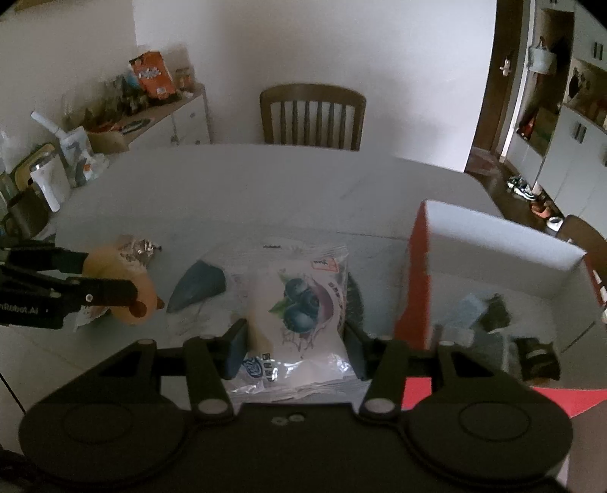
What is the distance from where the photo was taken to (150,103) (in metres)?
0.991

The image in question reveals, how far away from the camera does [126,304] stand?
16.3 centimetres

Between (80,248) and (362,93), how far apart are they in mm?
1182

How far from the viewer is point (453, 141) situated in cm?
112.1

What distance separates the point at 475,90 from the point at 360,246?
1135 millimetres

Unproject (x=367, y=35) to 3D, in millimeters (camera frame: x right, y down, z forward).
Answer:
(287, -911, 860)

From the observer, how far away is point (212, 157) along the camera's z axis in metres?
0.626

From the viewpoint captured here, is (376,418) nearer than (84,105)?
Yes

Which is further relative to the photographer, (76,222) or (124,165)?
(124,165)

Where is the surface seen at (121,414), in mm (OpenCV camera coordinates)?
(-38, 33, 45)

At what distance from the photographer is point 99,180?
0.601 metres

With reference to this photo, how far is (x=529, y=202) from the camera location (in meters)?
1.881

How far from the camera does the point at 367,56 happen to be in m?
0.932

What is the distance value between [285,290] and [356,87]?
1217 mm

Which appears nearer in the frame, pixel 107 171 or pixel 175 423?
pixel 175 423

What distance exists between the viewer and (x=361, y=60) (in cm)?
94.8

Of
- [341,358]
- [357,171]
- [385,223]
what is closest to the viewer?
[341,358]

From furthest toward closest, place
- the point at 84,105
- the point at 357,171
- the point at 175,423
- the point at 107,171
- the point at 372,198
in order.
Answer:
the point at 84,105
the point at 107,171
the point at 357,171
the point at 372,198
the point at 175,423

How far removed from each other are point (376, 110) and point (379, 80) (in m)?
0.146

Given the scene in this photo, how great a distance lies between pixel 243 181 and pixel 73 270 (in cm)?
39.7

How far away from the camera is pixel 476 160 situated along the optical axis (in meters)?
2.327

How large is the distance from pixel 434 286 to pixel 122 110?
128.4 cm

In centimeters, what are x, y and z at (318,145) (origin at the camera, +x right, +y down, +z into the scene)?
(9.8, -53.3, 124.7)
